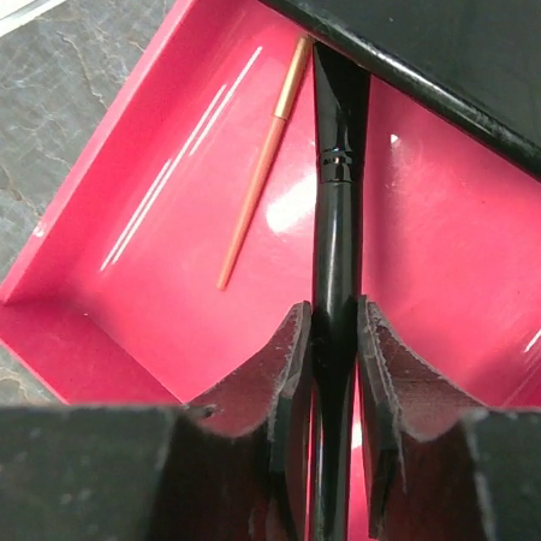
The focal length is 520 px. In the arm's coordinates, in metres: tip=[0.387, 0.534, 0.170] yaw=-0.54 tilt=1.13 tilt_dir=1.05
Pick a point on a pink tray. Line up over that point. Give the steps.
Pink tray: pixel (522, 297)
Spot straight below the gripper: (335, 312)
Error right in the image ≈ 0.061 m
Error up in the image ≈ 0.007 m
Image right, in the arm's axes = (cos(yaw), sin(yaw)) = (cos(-0.54), sin(-0.54)) = (0.858, -0.514)
Image up, in the arm's axes = (-sin(yaw), cos(yaw)) = (0.514, 0.858)
Move = error right × image right + error up × image up = 0.061 × (0.858, -0.514) + 0.007 × (0.514, 0.858) = (0.056, -0.025) m
Goal = tip + move = (0.387, 0.534) + (0.056, -0.025) = (0.443, 0.509) m
Distance to move = √(0.056² + (-0.025)²) = 0.061 m
Lined up before moving (within 0.02 m)? 0.061 ≥ 0.02, so no
